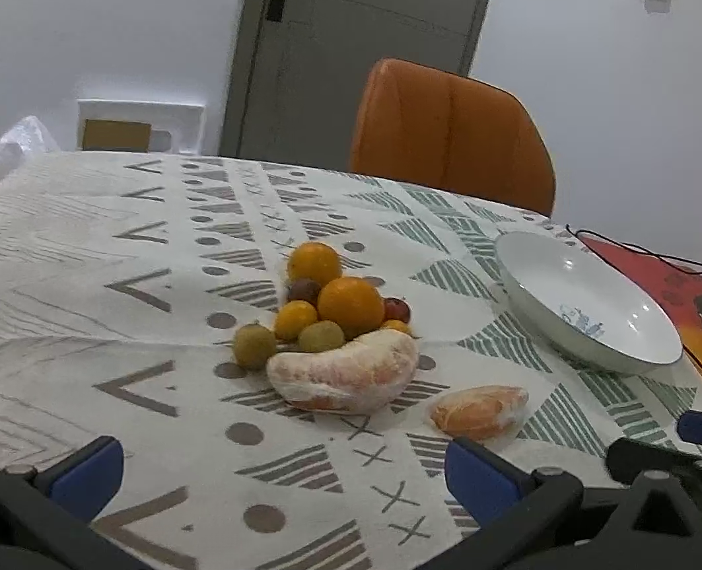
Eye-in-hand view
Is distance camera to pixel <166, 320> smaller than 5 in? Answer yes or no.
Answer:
no
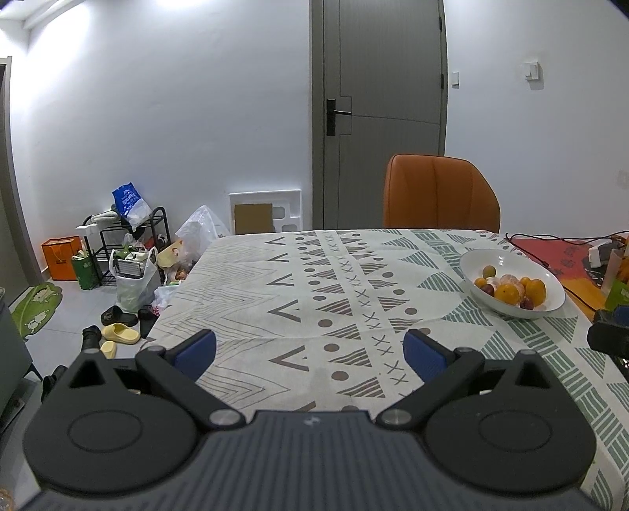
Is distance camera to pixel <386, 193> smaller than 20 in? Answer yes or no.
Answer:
no
